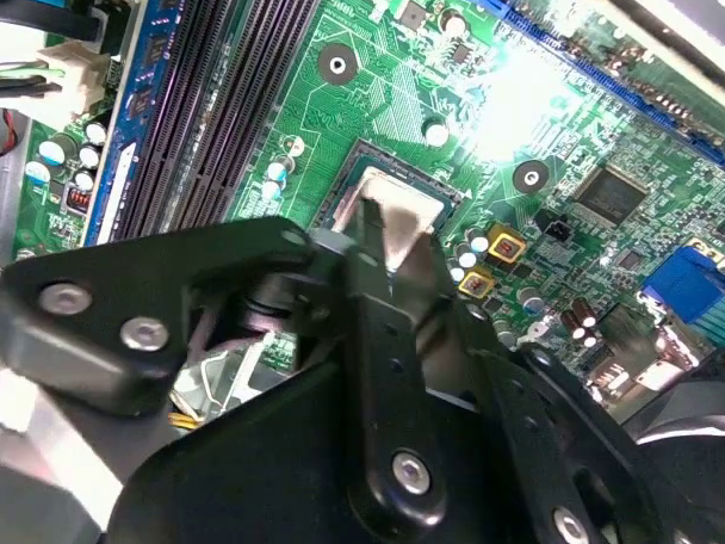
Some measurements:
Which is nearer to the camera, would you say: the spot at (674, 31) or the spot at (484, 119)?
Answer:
spot at (674, 31)
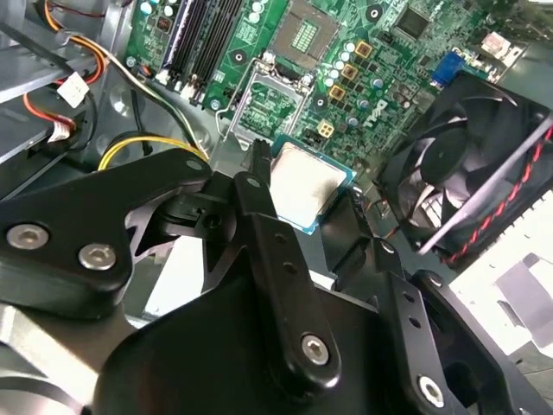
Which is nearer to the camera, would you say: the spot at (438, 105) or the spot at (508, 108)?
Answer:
spot at (508, 108)
